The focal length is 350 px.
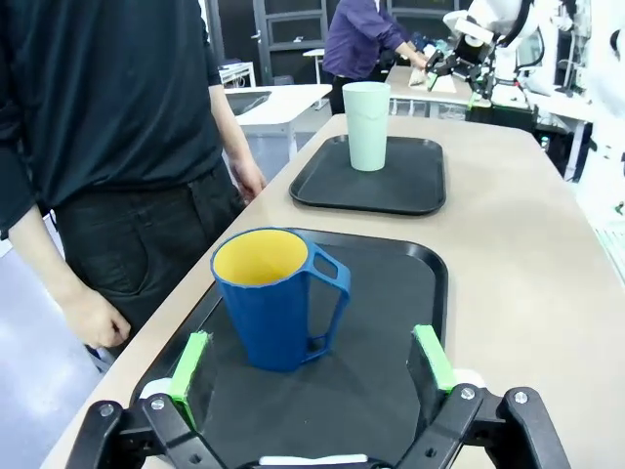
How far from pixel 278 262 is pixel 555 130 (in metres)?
2.90

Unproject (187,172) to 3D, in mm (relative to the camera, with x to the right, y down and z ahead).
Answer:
(-185, -101, 497)

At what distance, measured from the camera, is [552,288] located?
1.200 feet

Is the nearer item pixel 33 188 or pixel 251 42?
pixel 33 188

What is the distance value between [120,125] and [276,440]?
392 mm

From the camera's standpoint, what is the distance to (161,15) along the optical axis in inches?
14.71

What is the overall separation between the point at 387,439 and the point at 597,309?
0.31 meters

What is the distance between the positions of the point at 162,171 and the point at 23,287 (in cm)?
216.2

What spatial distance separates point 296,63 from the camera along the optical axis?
452.0cm

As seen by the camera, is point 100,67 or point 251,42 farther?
point 251,42

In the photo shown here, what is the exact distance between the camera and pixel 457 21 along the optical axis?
0.57 metres

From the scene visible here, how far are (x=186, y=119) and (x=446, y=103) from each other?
61.66 inches

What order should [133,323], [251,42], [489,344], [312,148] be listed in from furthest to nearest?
[251,42] → [312,148] → [133,323] → [489,344]

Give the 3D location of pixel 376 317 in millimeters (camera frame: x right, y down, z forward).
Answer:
(67, 80, 358)

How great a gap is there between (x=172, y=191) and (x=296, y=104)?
2.809 ft

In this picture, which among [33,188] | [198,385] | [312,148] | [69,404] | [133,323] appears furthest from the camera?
[69,404]

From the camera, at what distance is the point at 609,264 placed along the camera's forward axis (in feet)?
1.26

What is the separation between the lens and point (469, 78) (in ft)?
2.12

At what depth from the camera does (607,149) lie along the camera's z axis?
63.9 cm

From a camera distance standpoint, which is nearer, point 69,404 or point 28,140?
point 28,140

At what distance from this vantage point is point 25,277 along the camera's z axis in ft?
6.04

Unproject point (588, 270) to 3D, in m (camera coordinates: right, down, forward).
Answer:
(0.383, 0.041, 0.382)

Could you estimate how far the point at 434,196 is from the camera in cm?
56.2
